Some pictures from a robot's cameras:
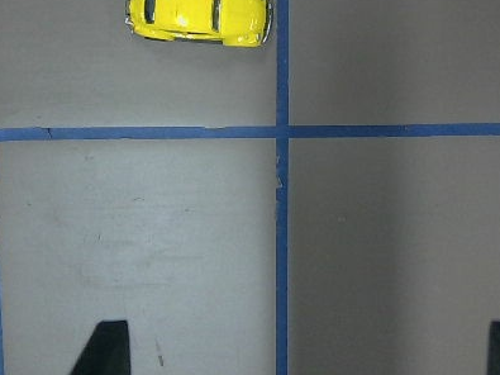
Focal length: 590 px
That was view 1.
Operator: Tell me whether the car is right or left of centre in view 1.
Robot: left
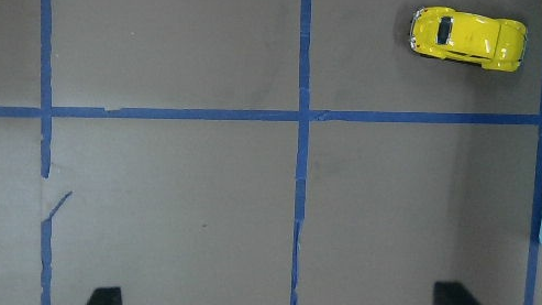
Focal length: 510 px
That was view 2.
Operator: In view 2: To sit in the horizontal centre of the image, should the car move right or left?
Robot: left
